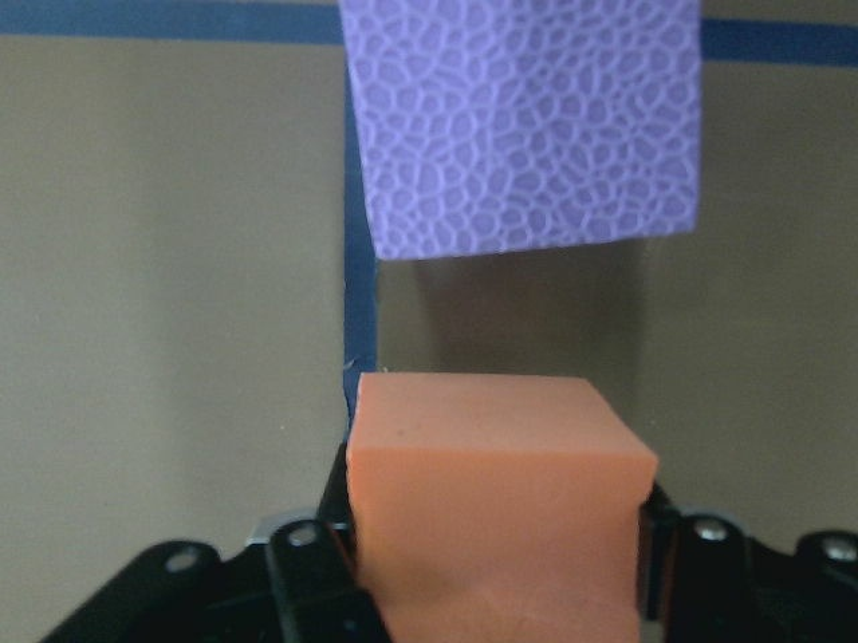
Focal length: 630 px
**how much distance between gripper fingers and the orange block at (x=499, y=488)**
3.6 cm

